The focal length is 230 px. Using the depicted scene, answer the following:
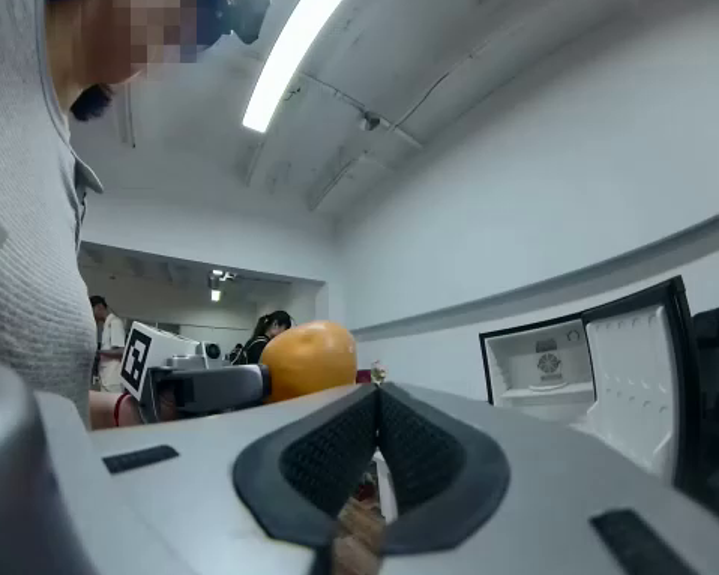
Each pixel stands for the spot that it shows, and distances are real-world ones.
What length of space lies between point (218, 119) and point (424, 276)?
2.585 m

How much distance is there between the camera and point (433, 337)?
1919 millimetres

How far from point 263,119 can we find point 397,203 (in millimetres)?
1494

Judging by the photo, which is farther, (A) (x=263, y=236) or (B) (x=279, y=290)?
(B) (x=279, y=290)

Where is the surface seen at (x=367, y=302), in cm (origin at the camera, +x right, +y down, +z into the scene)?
(8.4, 17.0, 254.7)

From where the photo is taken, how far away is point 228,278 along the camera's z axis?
461.4cm

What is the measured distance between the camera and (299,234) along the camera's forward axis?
2.931 meters

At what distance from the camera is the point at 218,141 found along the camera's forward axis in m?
2.045

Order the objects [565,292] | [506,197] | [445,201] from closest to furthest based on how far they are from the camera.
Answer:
[565,292] < [506,197] < [445,201]

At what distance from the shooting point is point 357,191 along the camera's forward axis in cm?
278.7

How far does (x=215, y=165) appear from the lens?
2374 mm

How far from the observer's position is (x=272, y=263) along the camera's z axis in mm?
2635

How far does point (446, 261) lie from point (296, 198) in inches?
89.88

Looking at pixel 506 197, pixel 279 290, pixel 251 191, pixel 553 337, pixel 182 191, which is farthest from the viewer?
pixel 279 290

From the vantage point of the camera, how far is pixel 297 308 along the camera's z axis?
4516 millimetres

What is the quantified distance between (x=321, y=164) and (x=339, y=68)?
119.1 centimetres

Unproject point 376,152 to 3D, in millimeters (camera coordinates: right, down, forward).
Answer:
(160, -1427, 2160)

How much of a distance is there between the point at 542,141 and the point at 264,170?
2.730 meters

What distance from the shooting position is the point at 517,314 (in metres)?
1.351

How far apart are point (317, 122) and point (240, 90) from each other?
79.8 centimetres

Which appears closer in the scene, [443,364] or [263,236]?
[443,364]

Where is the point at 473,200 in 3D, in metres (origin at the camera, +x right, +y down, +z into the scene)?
(0.884, -0.676, 1.563)
